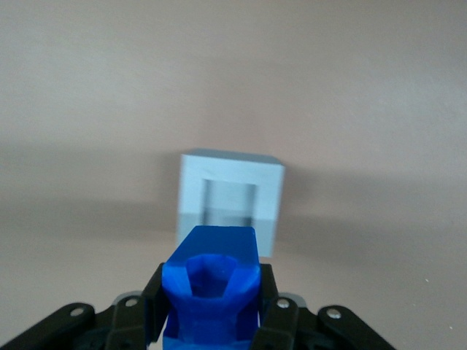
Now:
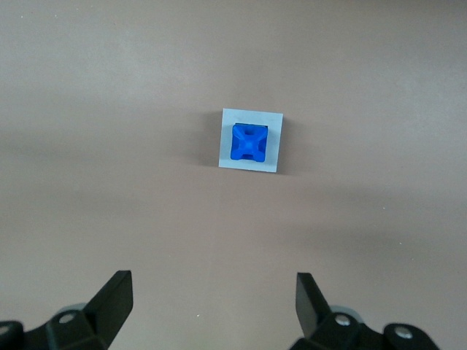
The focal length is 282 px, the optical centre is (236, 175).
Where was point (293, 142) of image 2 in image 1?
[295, 192]
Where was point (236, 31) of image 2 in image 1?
[204, 29]
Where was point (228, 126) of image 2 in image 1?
[192, 182]
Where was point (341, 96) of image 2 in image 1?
[363, 124]
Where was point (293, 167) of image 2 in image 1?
[295, 228]
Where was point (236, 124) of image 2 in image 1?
[205, 179]
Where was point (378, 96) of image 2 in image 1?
[417, 123]
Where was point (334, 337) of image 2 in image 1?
on the gripper
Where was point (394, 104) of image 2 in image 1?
[441, 134]
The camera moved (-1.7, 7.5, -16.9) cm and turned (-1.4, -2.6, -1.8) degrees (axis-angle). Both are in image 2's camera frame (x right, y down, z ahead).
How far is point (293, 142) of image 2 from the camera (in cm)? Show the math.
Same point in image 1: (295, 192)
Lens distortion: small
Corrected for the turn = (295, 192) rotated by (1.4, 2.6, 1.8) degrees = (308, 187)
Parallax in y = 187 - 142 = 45 px
Pixels from centre = 187 - 175 = 12 px
Depth = (focal length × move down - pixels from centre × move ahead) / parallax = (282 × 7.5 - 12 × (-16.9)) / 45 = (2115 - (-202.8)) / 45 = 2317.8 / 45 = 51.5 cm
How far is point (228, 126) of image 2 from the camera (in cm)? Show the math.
Same point in image 1: (192, 182)
Lens distortion: small
Corrected for the turn = (192, 182) rotated by (1.4, 2.6, 1.8) degrees = (205, 174)
Parallax in y = 174 - 126 = 48 px
Pixels from centre = 174 - 175 = -1 px
Depth = (focal length × move down - pixels from centre × move ahead) / parallax = (282 × 7.5 - (-1) × (-16.9)) / 48 = (2115 - 16.9) / 48 = 2098.1 / 48 = 43.7 cm
